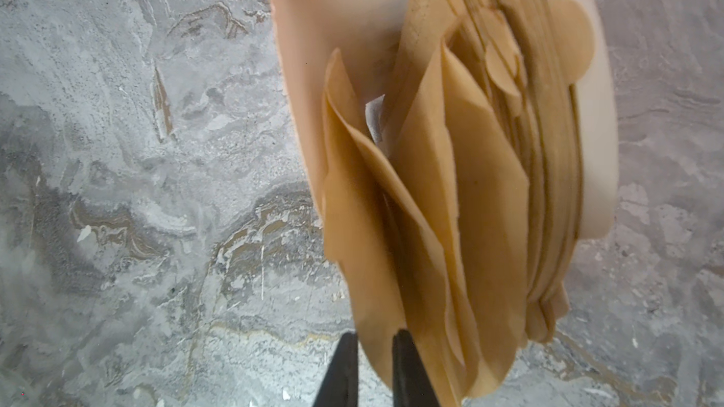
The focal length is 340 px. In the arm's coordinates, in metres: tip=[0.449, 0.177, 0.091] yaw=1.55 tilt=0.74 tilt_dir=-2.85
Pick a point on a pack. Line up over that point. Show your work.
Pack: at (544, 172)
Going straight down, the gripper lands at: (370, 350)
Gap right in the picture ≈ 0.048 m
Gap up in the picture ≈ 0.043 m
Picture right, in the arm's axes = (cos(yaw), sin(yaw)) = (cos(1.55), sin(1.55)) = (0.021, 1.000)
Picture up, in the arm's axes = (-sin(yaw), cos(yaw)) = (-1.000, 0.021)
Move = gap right × picture right + gap up × picture up = 0.048 × (0.021, 1.000) + 0.043 × (-1.000, 0.021) = (-0.042, 0.049) m
New position = tip + move = (0.449, 0.177) + (-0.042, 0.049) = (0.407, 0.226) m
Length of the move = √((-0.042)² + 0.049²) = 0.065 m
Lined up to begin with (within 0.02 m)? 0.065 ≥ 0.02, so no
